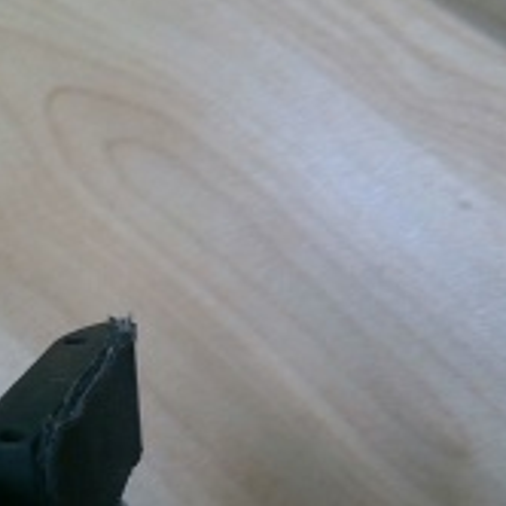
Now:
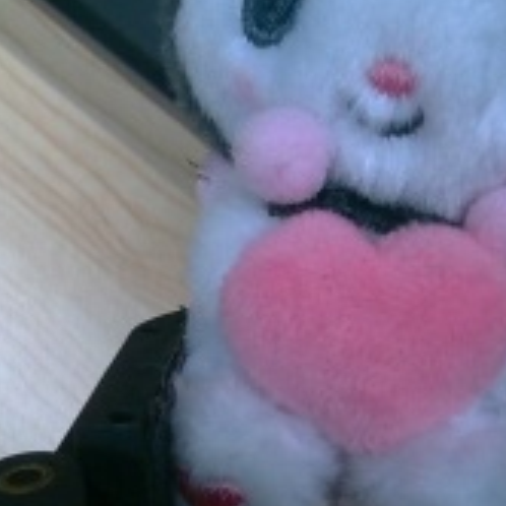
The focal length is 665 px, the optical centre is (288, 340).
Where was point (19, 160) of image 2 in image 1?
[286, 3]
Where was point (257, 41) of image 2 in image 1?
moved
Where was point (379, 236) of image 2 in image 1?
moved
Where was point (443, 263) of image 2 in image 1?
out of view
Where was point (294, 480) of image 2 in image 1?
moved
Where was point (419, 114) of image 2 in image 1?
moved
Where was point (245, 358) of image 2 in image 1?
moved
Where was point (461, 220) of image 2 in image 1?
out of view
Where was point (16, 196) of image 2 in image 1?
[278, 38]
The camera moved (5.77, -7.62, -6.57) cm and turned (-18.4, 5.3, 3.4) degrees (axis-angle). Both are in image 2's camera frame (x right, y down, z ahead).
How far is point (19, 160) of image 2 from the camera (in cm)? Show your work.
Match in image 1: (286, 3)
Lens distortion: small
Without the rotation = (286, 3) rotated by (18.4, -5.3, -3.4) degrees = (182, -332)
Shift in y = -332 − 160 = -492 px
Pixels from centre = -332 − 340 = -672 px
Depth = (focal length × move down − pixels from centre × move ahead) ÷ shift = (665 × (-7.62) − (-672) × (-6.57)) ÷ (-492) = (-5067.3 − 4415.04) ÷ (-492) = -9482.34 ÷ (-492) = 19.3 cm
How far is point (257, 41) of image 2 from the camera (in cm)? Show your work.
Match in image 1: it moved, so can't triangulate
Estimated depth ≈ 6.2 cm
